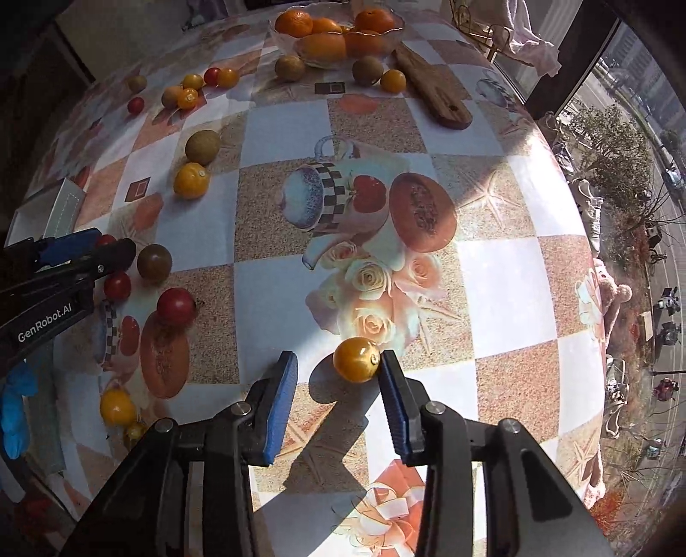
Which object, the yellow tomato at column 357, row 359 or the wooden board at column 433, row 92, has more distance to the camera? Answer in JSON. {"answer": "wooden board"}
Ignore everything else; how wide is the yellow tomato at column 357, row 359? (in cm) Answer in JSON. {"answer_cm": 2.1}
